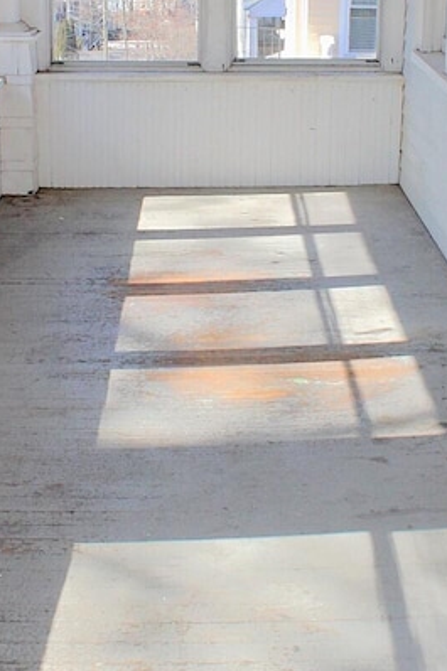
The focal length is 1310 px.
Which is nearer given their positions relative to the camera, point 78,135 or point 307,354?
point 307,354

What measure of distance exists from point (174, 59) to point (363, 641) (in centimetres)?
533

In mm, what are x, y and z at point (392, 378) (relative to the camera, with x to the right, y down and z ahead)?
(652, 162, 5125)

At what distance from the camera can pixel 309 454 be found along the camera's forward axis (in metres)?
4.49

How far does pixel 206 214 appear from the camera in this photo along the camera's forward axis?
7.53 m

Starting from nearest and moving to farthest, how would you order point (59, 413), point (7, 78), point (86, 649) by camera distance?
1. point (86, 649)
2. point (59, 413)
3. point (7, 78)

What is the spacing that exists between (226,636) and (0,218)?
4339mm

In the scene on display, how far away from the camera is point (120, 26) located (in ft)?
26.3

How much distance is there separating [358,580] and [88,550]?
2.56 feet

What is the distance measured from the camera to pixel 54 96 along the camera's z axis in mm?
7934

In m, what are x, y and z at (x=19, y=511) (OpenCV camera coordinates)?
(-0.62, 0.53, 4.10)

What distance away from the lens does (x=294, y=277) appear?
6352 millimetres

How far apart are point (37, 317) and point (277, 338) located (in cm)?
107

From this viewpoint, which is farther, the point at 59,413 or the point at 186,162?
the point at 186,162

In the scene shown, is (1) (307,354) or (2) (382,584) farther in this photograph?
(1) (307,354)

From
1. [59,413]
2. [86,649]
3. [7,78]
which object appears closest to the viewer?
[86,649]

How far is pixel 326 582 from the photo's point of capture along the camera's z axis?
373cm

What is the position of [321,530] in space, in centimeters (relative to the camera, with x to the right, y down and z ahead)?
(29, 57, 400)

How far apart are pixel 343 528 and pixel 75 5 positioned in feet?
16.0

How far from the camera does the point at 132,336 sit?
556 centimetres

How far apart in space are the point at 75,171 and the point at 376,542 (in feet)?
15.4

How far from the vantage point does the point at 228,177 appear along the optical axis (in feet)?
26.8

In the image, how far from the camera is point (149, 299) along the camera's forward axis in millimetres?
6048
